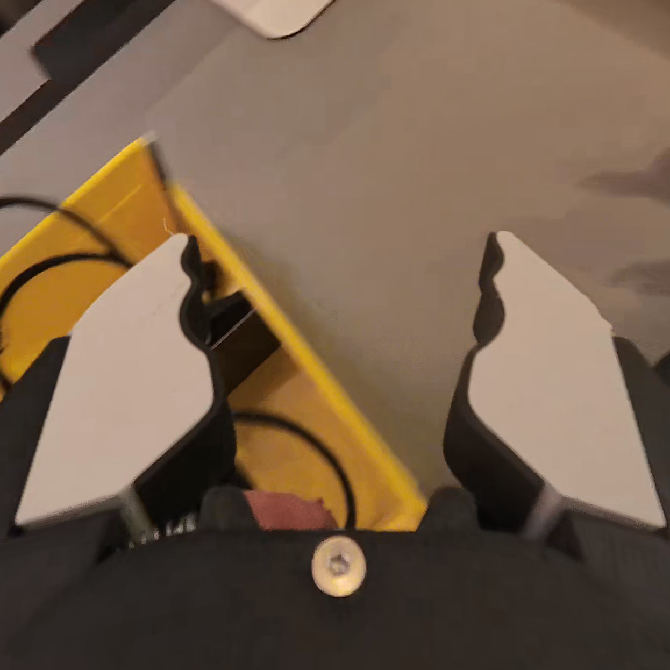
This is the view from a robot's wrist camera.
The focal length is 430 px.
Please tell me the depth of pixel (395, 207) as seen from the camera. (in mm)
327 millimeters
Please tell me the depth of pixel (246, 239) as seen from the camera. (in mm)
360 millimeters
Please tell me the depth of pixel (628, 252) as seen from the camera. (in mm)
278 millimeters
